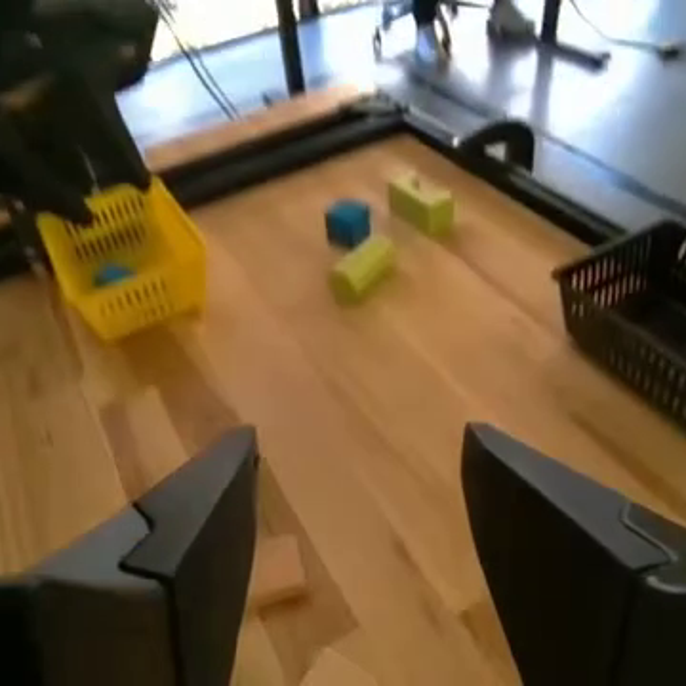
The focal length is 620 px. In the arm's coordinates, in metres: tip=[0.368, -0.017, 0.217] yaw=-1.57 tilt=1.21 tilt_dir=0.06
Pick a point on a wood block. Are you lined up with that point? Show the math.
Wood block: pixel (281, 568)
Where the gripper would land if lowered vertically: below the image
Error right in the image ≈ -0.061 m
Error up in the image ≈ 0.101 m
Image right, in the arm's axes = (cos(yaw), sin(yaw)) = (cos(-1.57), sin(-1.57)) = (0.001, -1.000)
Image up, in the arm's axes = (-sin(yaw), cos(yaw)) = (1.000, 0.001)
Move = error right × image right + error up × image up = -0.061 × (0.001, -1.000) + 0.101 × (1.000, 0.001) = (0.101, 0.061) m
New position = tip + move = (0.368, -0.017) + (0.101, 0.061) = (0.469, 0.044) m
Distance to move = √(0.101² + 0.061²) = 0.118 m
Lined up (within 0.02 m)? 0.118 ≥ 0.02, so no
